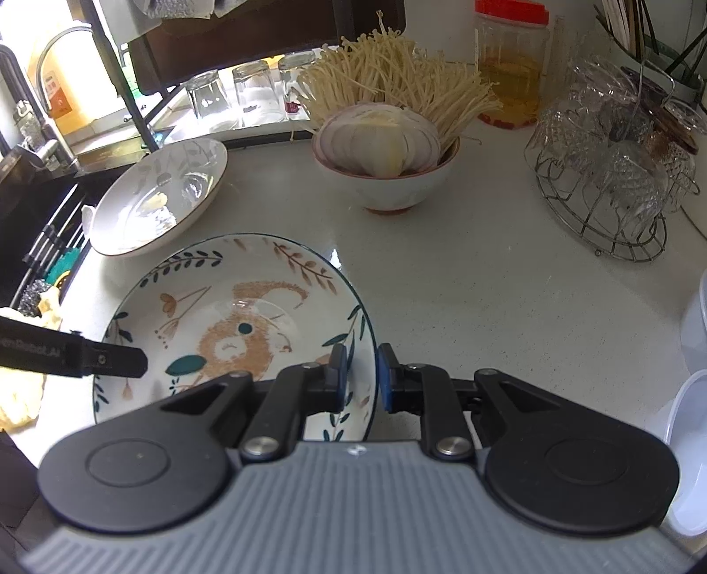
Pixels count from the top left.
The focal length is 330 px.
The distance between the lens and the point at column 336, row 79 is 9 in.
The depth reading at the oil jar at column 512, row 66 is 12 in.
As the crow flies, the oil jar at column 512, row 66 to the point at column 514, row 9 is 3 in.
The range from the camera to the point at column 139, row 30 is 9 in.
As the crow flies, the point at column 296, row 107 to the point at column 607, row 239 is 15 in.
